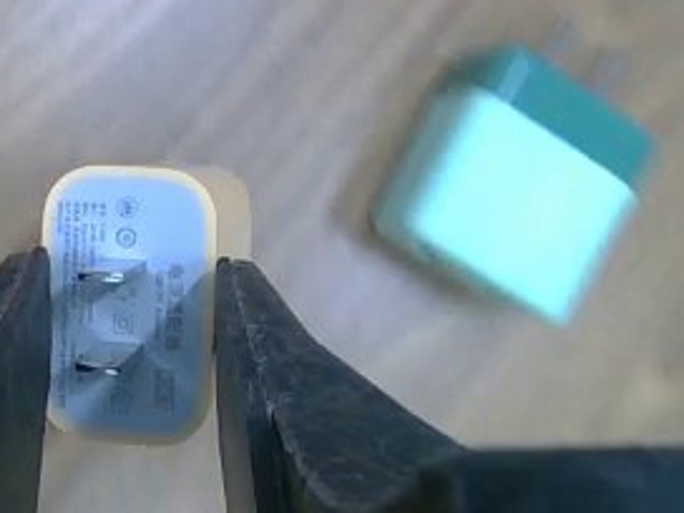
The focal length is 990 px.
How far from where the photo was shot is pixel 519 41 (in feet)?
0.759

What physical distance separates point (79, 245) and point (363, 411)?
0.239 ft

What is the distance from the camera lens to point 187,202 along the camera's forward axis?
147 mm

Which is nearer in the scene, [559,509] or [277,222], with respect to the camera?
[559,509]

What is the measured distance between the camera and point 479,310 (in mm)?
231

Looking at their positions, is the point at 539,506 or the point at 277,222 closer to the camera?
the point at 539,506

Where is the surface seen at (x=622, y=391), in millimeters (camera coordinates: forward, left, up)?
(245, -63, -30)

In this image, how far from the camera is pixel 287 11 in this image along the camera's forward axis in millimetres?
212

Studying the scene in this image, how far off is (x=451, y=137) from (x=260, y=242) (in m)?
0.046

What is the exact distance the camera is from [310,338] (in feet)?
0.361

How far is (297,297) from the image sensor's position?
0.709ft

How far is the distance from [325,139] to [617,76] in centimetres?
7.4

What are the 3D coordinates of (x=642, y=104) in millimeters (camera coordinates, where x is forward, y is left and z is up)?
(244, -70, 36)

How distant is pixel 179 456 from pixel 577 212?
0.313ft

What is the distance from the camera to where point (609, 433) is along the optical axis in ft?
0.803

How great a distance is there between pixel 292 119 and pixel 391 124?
0.075 ft

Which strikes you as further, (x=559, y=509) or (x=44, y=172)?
(x=44, y=172)

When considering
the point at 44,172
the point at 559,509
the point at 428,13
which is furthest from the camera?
the point at 428,13

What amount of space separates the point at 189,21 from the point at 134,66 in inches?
0.61

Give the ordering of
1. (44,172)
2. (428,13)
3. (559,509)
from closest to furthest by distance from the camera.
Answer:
(559,509), (44,172), (428,13)

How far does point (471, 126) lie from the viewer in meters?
0.200

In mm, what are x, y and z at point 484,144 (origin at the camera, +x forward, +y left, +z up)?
(200, -27, 22)

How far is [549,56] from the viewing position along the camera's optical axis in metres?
0.234
